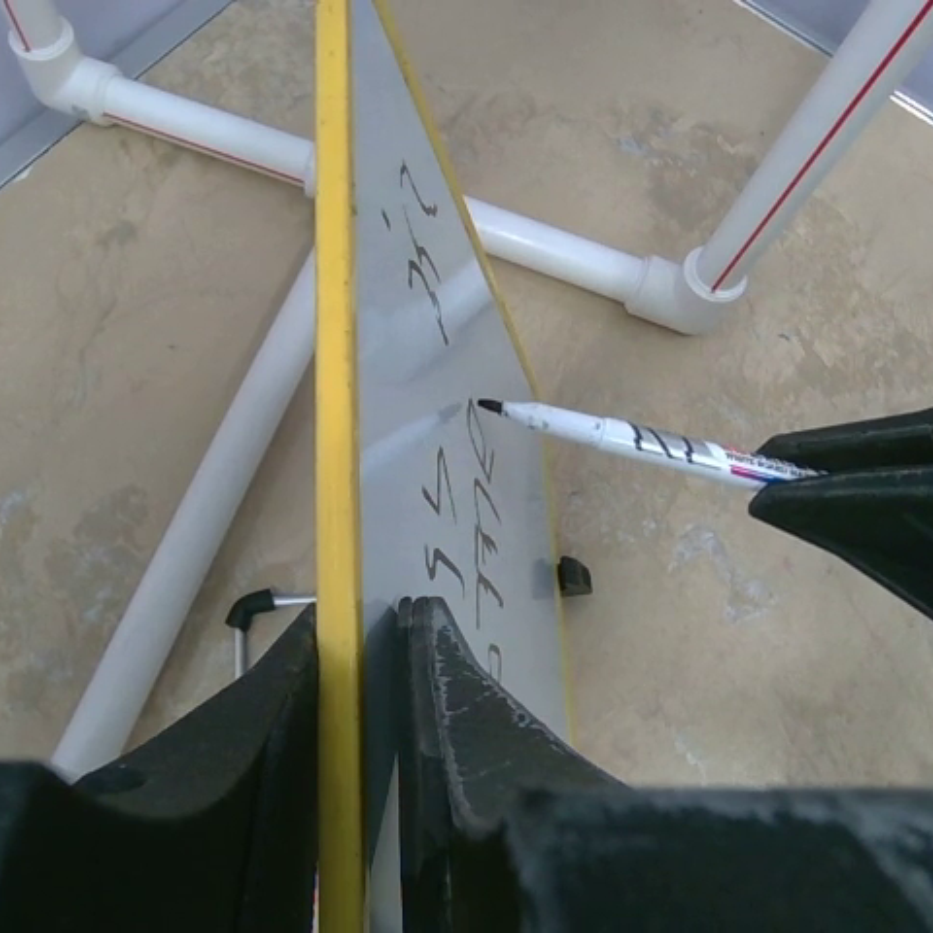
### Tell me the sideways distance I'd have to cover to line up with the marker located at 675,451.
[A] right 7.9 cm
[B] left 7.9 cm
[A] right 7.9 cm

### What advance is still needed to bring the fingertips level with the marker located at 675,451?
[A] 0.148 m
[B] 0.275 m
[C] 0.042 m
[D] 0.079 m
[D] 0.079 m

